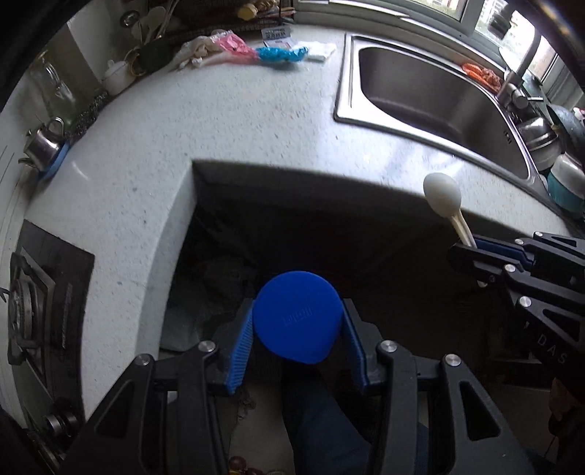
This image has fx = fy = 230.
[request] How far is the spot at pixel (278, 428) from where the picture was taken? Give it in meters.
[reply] Estimated at 0.725m.
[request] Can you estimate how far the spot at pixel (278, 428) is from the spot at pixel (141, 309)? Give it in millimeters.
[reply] Looks like 915mm.
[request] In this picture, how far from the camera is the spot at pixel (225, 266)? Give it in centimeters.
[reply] It's 64.8cm away.
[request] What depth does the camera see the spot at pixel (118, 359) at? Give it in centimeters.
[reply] Roughly 15.3cm.
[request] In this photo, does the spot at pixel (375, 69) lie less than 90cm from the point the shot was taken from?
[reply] Yes.
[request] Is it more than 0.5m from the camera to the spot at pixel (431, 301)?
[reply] Yes.
